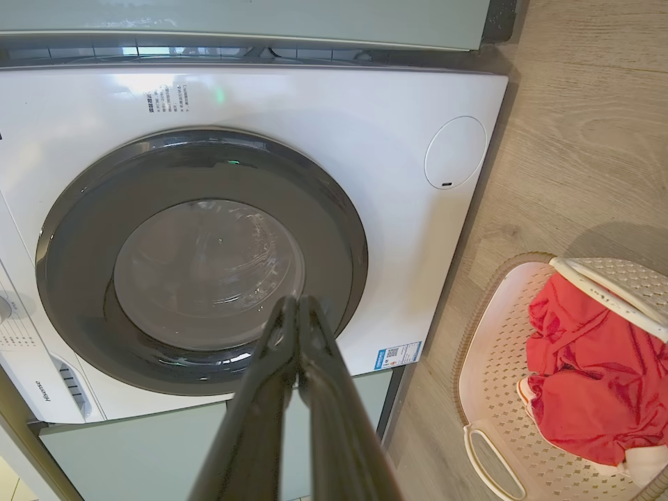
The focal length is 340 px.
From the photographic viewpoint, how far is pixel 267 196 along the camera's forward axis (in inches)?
18.48

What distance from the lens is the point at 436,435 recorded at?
85.4 cm

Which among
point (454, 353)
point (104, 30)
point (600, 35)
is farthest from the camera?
point (454, 353)

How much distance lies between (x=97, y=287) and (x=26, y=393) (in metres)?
0.28

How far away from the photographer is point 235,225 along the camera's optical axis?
52.1cm

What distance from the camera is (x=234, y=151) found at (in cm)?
40.7

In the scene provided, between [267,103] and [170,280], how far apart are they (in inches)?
12.41

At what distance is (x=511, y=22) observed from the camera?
0.54 meters

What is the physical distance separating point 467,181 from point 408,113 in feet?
0.56

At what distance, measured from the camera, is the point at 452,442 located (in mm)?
801

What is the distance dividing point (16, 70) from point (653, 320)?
0.66 meters

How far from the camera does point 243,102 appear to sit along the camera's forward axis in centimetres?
42.5

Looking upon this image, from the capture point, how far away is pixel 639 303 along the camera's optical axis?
0.31 meters

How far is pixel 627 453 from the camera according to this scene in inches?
15.47

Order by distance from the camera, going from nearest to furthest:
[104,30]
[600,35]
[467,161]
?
[104,30] → [600,35] → [467,161]

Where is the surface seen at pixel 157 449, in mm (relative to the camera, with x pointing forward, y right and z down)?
(711, -388, 440)

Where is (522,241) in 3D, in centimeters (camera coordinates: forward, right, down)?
(58.1, 29.7, -1.4)

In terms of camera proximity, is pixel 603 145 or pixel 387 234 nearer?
pixel 603 145

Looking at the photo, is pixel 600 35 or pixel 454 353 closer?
pixel 600 35

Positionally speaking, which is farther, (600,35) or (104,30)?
(600,35)

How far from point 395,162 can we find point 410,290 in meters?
0.27

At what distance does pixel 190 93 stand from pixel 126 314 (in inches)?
14.03

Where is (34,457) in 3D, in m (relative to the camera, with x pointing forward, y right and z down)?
(0.584, -0.580, 0.405)
